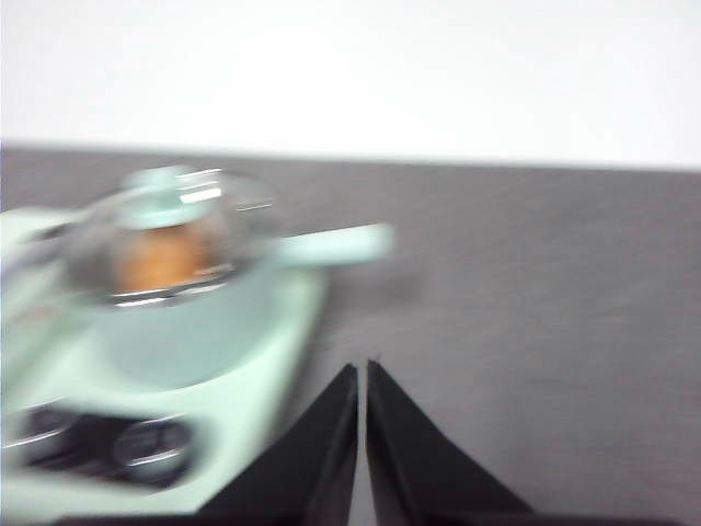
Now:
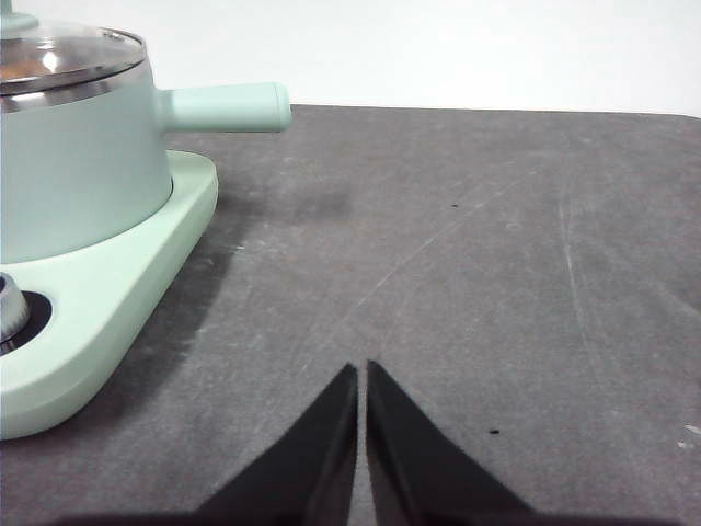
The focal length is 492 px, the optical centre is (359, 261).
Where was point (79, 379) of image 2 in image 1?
hidden
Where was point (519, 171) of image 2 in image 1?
[579, 249]
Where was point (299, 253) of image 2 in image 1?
[386, 344]
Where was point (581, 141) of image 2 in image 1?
[640, 209]
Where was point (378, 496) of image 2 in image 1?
on the gripper
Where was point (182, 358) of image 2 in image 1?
hidden
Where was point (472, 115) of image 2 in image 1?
[536, 172]
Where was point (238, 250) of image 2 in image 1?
[336, 339]
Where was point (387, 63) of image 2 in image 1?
[457, 122]
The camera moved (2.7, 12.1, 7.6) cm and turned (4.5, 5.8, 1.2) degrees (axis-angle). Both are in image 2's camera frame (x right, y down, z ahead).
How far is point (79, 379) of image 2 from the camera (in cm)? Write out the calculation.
Match in image 1: hidden, so can't triangulate
Estimated depth ≈ 21.9 cm
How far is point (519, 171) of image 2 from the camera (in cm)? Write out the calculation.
Match in image 1: (579, 249)
Lens distortion: small
With the camera's turn undone = (579, 249) rotated by (-4.5, -5.8, -1.2) degrees = (522, 283)
Disparity in y = 283 - 171 = 112 px
Pixels from centre = 283 - 261 = 22 px
Depth = (focal length × move down - pixels from centre × move ahead) / disparity = (492 × 12.1 - 22 × 7.6) / 112 = (5953.2 - 167.2) / 112 = 5786 / 112 = 51.7 cm
